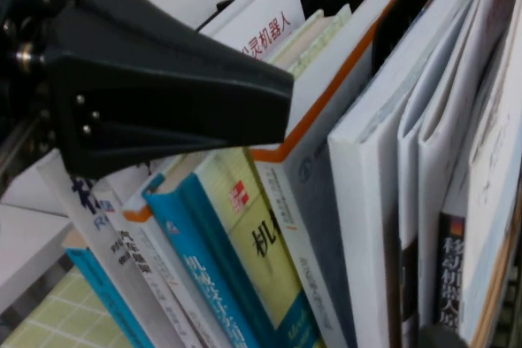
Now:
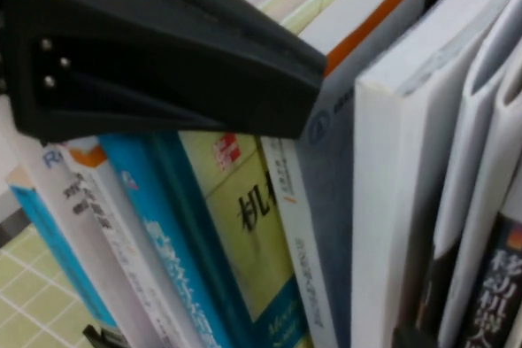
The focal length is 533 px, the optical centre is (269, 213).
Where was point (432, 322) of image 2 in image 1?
[410, 299]
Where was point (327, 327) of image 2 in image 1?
[335, 327]
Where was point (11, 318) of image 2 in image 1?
out of view
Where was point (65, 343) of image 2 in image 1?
out of view
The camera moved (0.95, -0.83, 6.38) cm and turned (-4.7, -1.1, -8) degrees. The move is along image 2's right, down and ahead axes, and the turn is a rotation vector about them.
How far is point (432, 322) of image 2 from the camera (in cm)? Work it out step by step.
In image 1: (410, 299)
Lens distortion: small
With the camera's turn undone = (410, 299) rotated by (4.7, 1.1, 8) degrees = (409, 274)
Disparity in y = 274 - 322 = -48 px
Pixels from centre = 274 - 213 = 61 px
Depth = (focal length * move down - pixels from centre * move ahead) / disparity = (533 * (-0.83) - 61 * 6.38) / (-48) = (-442.39 - 389.18) / (-48) = -831.57 / (-48) = 17.3 cm
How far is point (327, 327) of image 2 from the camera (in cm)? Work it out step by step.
In image 1: (335, 327)
Lens distortion: small
With the camera's turn undone = (335, 327) rotated by (4.7, 1.1, 8) degrees = (331, 291)
Disparity in y = 291 - 327 = -36 px
Pixels from centre = 291 - 213 = 78 px
Depth = (focal length * move down - pixels from centre * move ahead) / disparity = (533 * (-0.83) - 78 * 6.38) / (-36) = (-442.39 - 497.64) / (-36) = -940.03 / (-36) = 26.1 cm
